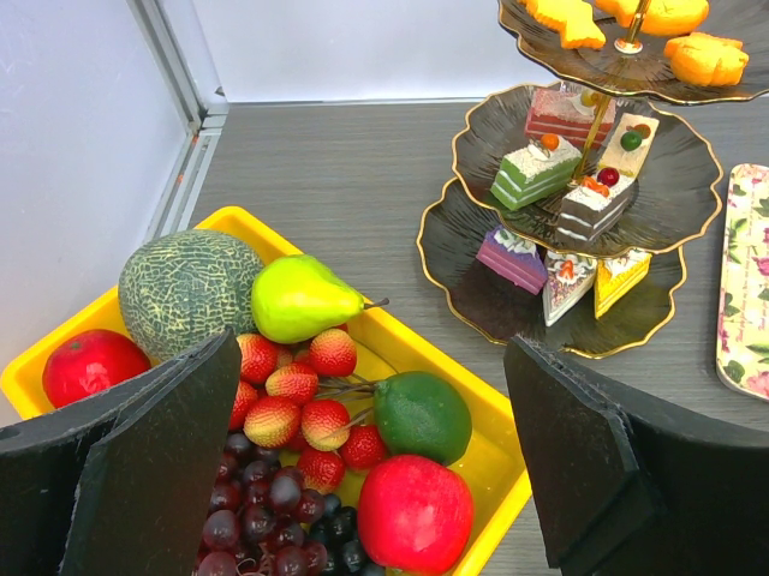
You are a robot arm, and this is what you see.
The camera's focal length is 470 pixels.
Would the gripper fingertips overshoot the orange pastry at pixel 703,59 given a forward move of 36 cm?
Yes.
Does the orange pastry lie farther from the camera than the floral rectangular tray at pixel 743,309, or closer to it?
closer
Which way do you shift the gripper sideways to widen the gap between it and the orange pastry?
left
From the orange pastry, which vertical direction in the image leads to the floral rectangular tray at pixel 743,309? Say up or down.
down
